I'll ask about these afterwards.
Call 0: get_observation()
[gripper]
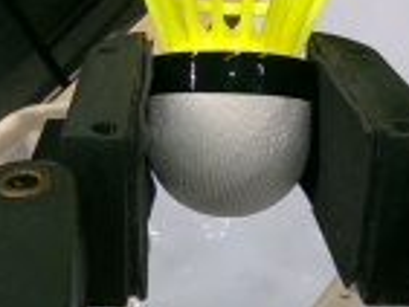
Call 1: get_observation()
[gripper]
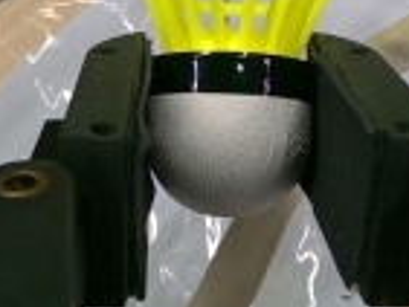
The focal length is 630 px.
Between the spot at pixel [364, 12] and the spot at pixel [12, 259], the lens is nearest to the spot at pixel [12, 259].
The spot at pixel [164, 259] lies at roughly 297 mm from the camera.
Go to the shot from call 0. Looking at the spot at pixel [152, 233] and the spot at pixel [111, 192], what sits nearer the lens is the spot at pixel [111, 192].
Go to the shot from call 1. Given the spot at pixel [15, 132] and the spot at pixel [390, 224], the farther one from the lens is the spot at pixel [15, 132].
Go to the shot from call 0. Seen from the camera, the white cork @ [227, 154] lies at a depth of 86 mm.
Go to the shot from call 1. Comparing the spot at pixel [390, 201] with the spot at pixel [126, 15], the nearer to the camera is the spot at pixel [390, 201].
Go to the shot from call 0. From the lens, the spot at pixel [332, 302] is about 145 mm away.
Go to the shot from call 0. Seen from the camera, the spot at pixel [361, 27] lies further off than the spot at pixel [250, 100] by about 371 mm.
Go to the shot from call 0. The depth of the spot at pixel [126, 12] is 1518 mm.
